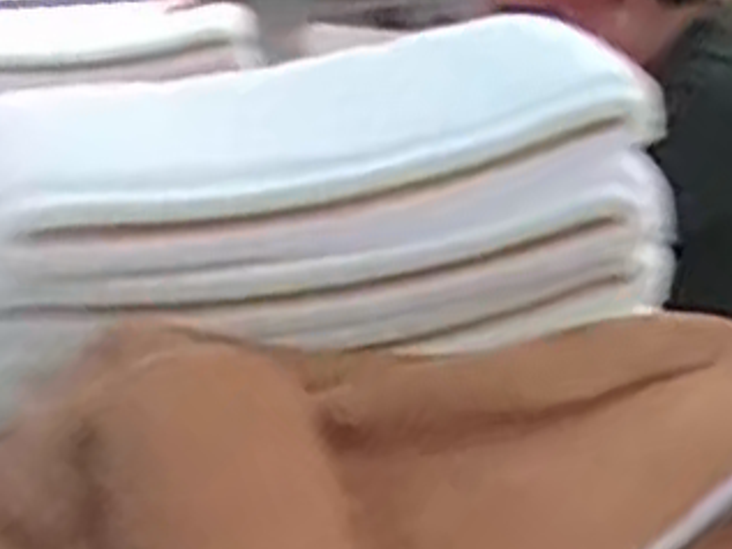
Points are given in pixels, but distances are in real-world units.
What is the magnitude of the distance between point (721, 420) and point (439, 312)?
25.8cm

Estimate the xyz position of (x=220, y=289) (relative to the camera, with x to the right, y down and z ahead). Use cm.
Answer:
(-9.2, 0.9, 92.4)

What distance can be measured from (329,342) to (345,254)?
0.058 metres

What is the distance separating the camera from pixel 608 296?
3.208ft

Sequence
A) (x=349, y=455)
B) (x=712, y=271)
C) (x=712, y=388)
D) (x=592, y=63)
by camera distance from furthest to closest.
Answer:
(x=712, y=271), (x=592, y=63), (x=349, y=455), (x=712, y=388)

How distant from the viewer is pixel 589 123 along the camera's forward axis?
37.99 inches

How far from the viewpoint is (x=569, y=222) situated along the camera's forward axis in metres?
0.968

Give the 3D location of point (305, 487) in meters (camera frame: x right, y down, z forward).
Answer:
(-0.031, 0.111, 0.753)

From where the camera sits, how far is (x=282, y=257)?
93.1 centimetres

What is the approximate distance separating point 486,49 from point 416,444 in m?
0.328

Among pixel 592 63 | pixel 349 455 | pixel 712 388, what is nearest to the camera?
pixel 712 388

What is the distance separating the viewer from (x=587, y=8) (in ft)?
5.574

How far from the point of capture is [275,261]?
930 mm

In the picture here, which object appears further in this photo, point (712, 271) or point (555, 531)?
point (712, 271)

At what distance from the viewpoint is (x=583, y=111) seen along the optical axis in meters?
0.962

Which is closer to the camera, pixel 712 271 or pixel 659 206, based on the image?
pixel 659 206

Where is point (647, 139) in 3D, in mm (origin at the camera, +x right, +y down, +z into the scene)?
(193, -93, 970)

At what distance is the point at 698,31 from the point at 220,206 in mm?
917

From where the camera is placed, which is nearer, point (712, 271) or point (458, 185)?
point (458, 185)

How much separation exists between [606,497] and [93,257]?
0.353 metres

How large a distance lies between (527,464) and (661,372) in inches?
3.88

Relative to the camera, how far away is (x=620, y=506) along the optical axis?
74.1 centimetres

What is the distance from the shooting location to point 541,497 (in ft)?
2.566
